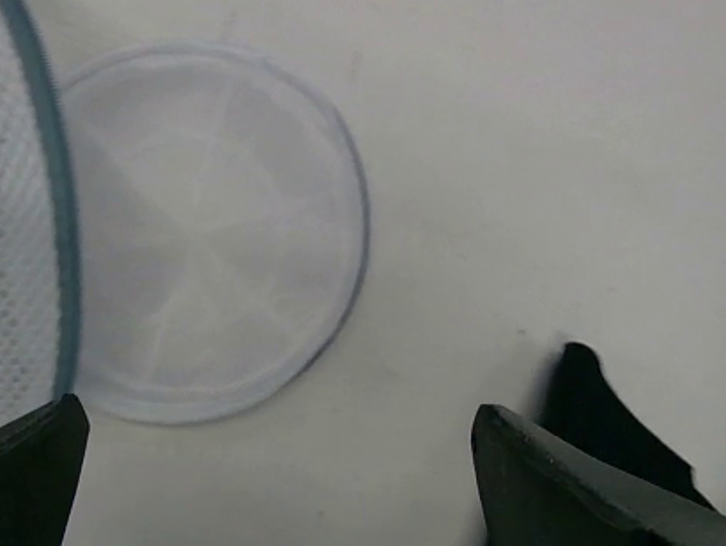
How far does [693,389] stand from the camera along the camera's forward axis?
41.6 cm

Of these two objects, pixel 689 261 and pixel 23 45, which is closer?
pixel 23 45

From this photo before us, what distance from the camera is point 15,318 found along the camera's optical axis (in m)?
0.203

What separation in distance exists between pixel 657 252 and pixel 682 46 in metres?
0.124

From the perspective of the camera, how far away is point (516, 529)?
4.79 inches

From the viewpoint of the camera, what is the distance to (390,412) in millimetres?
343

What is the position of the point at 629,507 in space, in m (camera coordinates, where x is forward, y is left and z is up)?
(0.089, -0.034, -0.030)

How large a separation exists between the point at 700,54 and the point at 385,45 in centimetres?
20.5

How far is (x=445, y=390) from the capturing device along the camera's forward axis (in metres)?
0.355

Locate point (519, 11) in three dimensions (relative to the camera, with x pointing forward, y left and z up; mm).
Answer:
(394, -83, 140)

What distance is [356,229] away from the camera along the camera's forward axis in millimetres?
345

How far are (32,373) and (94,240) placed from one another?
0.099 m

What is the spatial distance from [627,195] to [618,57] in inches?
3.10

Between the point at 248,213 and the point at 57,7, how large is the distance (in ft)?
0.399

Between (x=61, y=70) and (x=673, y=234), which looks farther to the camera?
(x=673, y=234)

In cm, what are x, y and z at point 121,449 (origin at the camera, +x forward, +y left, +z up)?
(29.3, 10.7, -7.8)

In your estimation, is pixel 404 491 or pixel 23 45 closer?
pixel 23 45

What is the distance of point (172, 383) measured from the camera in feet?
0.998

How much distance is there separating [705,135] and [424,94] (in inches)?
7.30

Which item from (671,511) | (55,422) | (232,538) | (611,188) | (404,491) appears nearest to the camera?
(671,511)

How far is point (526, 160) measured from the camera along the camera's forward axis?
386 millimetres

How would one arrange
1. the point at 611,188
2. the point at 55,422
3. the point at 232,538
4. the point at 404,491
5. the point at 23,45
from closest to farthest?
1. the point at 55,422
2. the point at 23,45
3. the point at 232,538
4. the point at 404,491
5. the point at 611,188

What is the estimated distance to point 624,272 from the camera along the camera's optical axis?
1.326 feet
